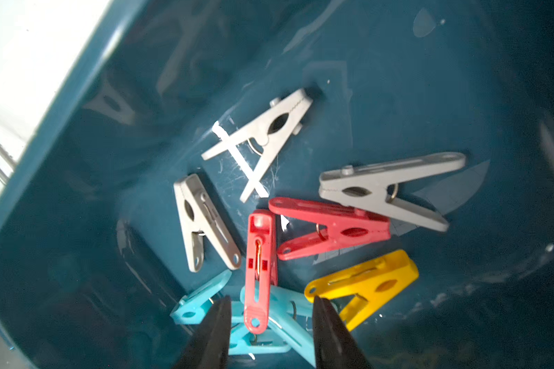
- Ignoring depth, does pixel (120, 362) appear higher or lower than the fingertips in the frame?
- lower
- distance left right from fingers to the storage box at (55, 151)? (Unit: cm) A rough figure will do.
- left: 7 cm
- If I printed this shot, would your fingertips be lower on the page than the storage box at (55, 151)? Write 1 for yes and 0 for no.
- 1
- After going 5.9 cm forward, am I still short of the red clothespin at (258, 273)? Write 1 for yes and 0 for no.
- 0
